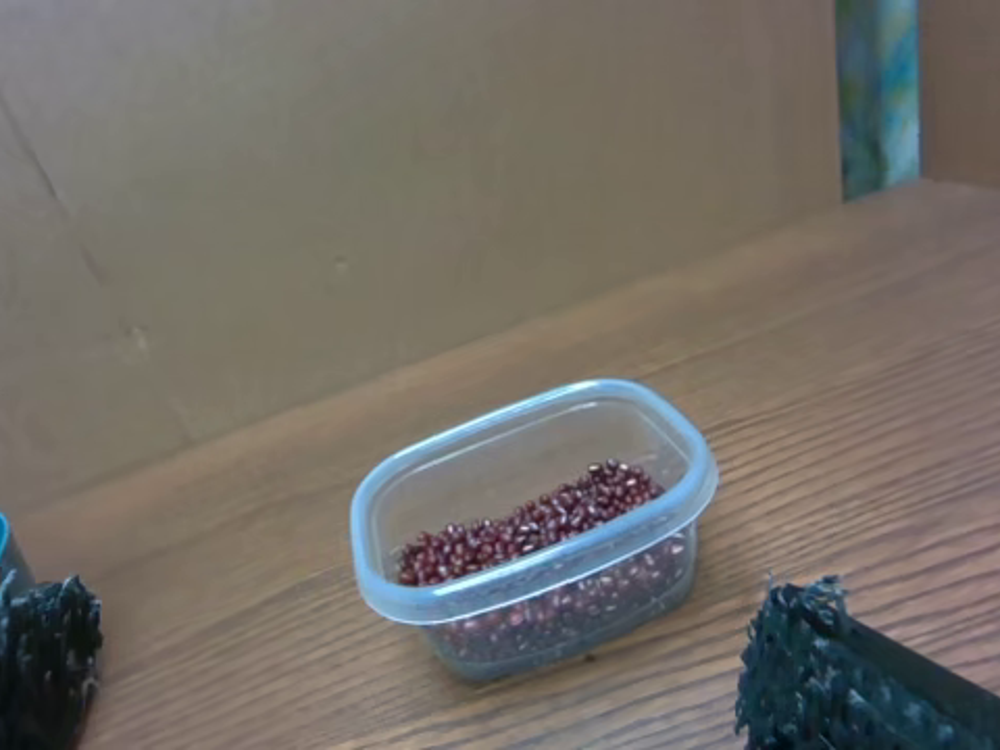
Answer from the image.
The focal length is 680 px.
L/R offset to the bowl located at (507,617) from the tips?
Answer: Something like 1.2in to the right.
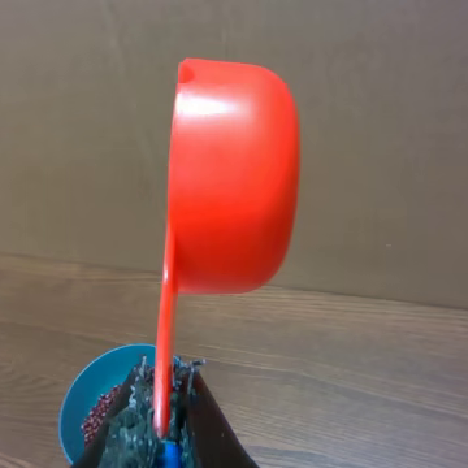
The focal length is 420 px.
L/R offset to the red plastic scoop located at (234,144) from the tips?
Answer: Something like 0.5in to the right.
